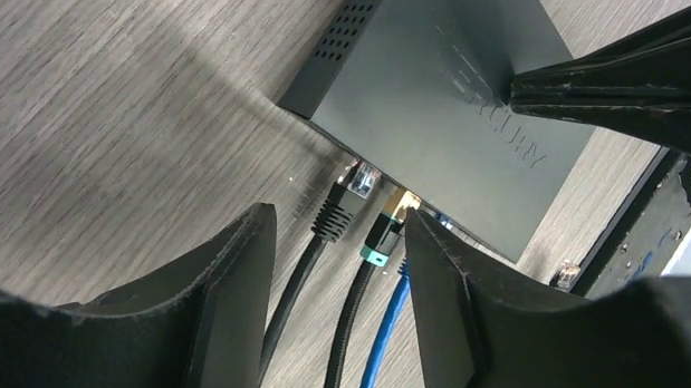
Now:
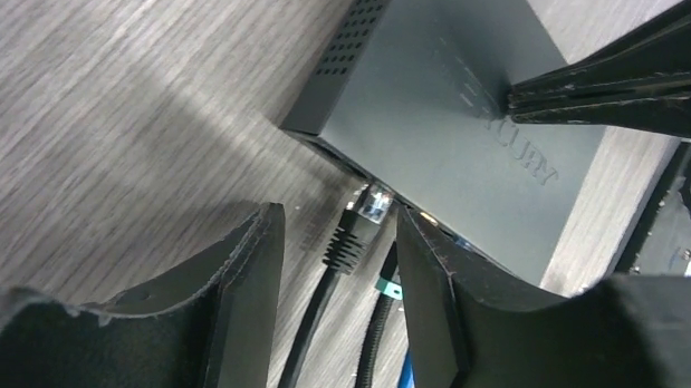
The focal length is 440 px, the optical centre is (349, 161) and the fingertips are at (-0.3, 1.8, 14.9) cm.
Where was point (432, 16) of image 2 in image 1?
[430, 5]
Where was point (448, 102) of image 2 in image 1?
[441, 87]
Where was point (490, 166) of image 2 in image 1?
[479, 149]
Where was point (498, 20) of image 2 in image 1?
[499, 8]
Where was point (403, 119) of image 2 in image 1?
[395, 104]
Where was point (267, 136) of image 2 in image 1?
[265, 112]
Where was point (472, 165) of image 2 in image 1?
[462, 148]
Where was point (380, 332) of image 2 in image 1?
[361, 294]
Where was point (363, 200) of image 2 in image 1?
[352, 176]
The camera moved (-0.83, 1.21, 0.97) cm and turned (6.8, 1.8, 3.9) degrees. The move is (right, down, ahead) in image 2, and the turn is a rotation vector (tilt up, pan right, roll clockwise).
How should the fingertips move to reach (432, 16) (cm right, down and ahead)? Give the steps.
Match in image 1: (430, 5)
Lens distortion: small
Without the rotation = (430, 5) rotated by (-6.8, -1.8, -3.9) degrees = (405, 58)
Disparity in y = 58 - 16 = 42 px
Pixels from centre = 58 - 161 = -103 px
Depth = (focal length * move down - pixels from centre * move ahead) / disparity = (440 * 1.21 - (-103) * 0.97) / 42 = (532.4 - (-99.91)) / 42 = 632.31 / 42 = 15.1 cm
Right of the camera = (x - centre x) * depth / focal length = (432 - 349) * 15.1 / 440 = 2.8 cm
Down from the camera = (y - centre y) * depth / focal length = (16 - 161) * 15.1 / 440 = -5.0 cm
From the fingertips = (right, down, depth) - fingertips = (2.8, -5.0, 15.1) - (-0.3, 1.8, 14.9) = (3.1, -6.8, 0.2) cm
Would closing now pinch that exact spot? no
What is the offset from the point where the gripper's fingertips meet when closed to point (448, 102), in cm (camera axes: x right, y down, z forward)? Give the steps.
Match in image 1: (441, 87)
Lens distortion: small
Without the rotation = (441, 87) rotated by (-6.8, -1.8, -3.9) degrees = (422, 135)
Disparity in y = 135 - 102 = 33 px
Pixels from centre = 135 - 161 = -26 px
Depth = (focal length * move down - pixels from centre * move ahead) / disparity = (440 * 1.21 - (-26) * 0.97) / 33 = (532.4 - (-25.22)) / 33 = 557.62 / 33 = 16.9 cm
Right of the camera = (x - centre x) * depth / focal length = (448 - 349) * 16.9 / 440 = 3.8 cm
Down from the camera = (y - centre y) * depth / focal length = (102 - 161) * 16.9 / 440 = -2.3 cm
From the fingertips = (right, down, depth) - fingertips = (3.8, -2.3, 16.9) - (-0.3, 1.8, 14.9) = (4.1, -4.1, 2.0) cm
Would closing now pinch that exact spot? no
